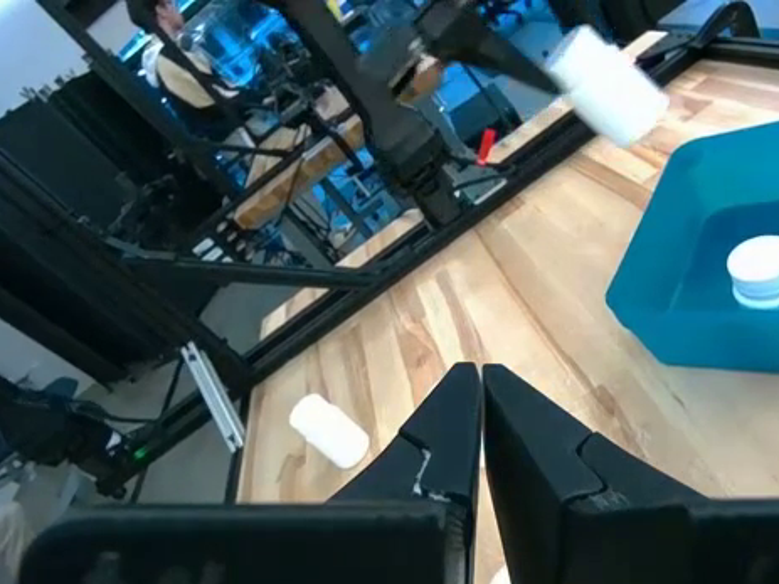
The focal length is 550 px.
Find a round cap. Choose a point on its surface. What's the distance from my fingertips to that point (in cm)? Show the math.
Where the fingertips would meet: at (490, 393), depth ≈ 10.9 cm
Round cap: at (768, 271), depth ≈ 30.3 cm
Ahead = object depth - fingertip depth = 30.3 - 10.9 = 19.4 cm
Right of the fingertips ≈ 17.4 cm
Down from the fingertips ≈ -3.4 cm
Distance = √(ahead² + right² + down²) = √(19.4² + 17.4² + (-3.4)²) = 26.3 cm
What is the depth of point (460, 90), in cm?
254.2
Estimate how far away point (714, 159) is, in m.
0.438
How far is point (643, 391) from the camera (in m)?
0.384
